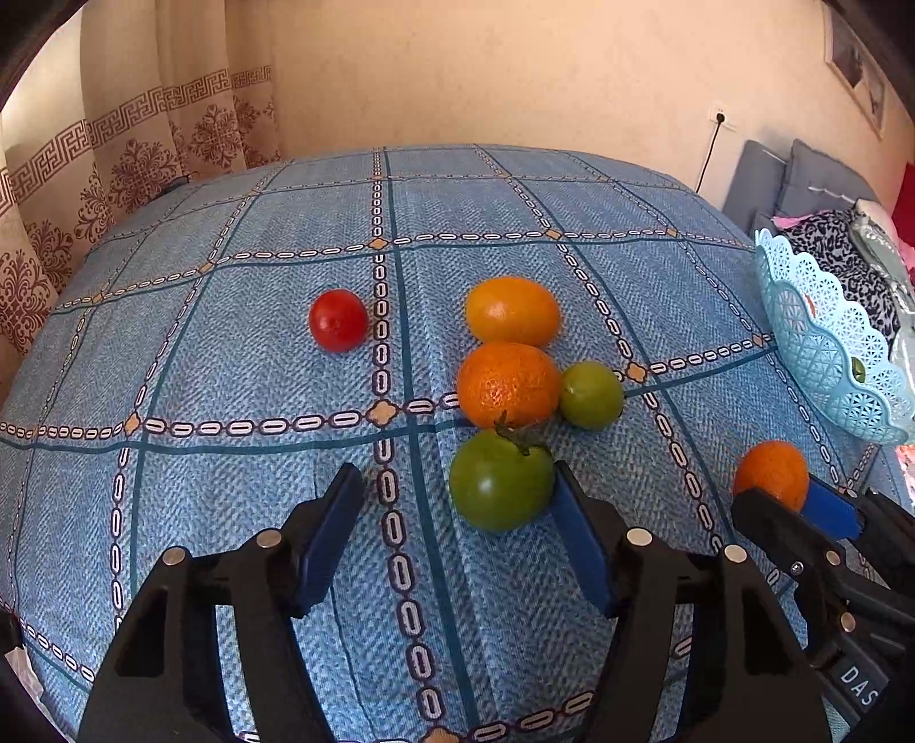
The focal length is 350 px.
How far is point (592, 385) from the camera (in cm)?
12.6
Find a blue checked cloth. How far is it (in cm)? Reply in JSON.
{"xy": [176, 406], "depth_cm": 12.9}
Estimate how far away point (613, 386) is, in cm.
12.8
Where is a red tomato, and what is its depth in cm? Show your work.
Location: (338, 318)
Edges: (311, 333), (364, 308)
Span in pixels = √((364 − 311)² + (333 − 308)²) = 59 px
True span ≈ 2.7 cm
Depth = focal length × true span / span in pixels = 350 × 2.7 / 59 = 16.0 cm
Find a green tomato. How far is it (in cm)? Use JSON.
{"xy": [500, 486], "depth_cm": 9.7}
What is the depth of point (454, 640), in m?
0.090
